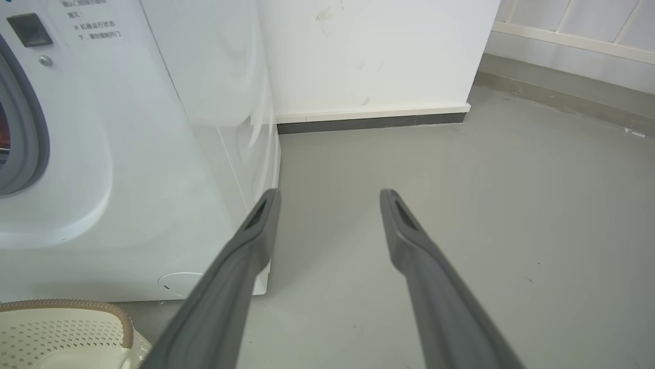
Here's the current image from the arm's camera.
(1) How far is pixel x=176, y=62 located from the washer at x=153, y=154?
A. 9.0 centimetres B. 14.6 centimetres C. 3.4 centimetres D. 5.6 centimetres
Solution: A. 9.0 centimetres
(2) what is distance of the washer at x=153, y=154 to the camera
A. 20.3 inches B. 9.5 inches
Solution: B. 9.5 inches
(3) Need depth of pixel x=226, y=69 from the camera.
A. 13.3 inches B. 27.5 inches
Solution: A. 13.3 inches
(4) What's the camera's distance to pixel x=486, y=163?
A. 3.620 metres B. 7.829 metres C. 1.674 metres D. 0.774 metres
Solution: D. 0.774 metres
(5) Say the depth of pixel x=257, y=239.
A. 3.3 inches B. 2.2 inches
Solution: A. 3.3 inches
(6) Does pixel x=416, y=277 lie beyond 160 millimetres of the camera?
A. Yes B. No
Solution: B. No
